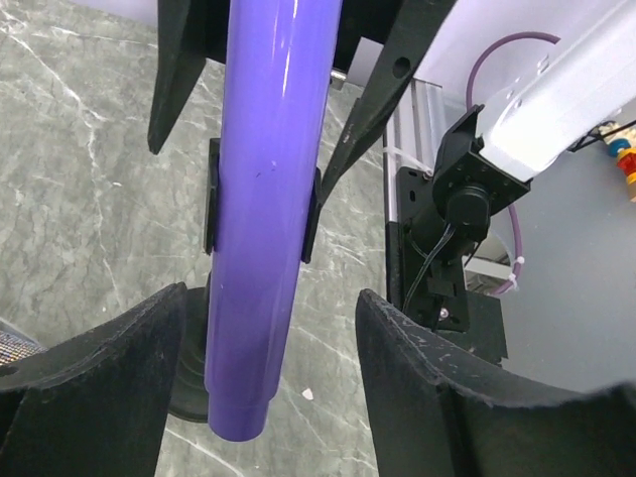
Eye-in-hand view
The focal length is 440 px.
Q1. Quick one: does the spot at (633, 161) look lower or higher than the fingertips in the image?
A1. higher

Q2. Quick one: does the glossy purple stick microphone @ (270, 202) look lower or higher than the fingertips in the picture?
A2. higher

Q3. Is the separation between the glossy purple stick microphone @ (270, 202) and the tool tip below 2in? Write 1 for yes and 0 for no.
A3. 1

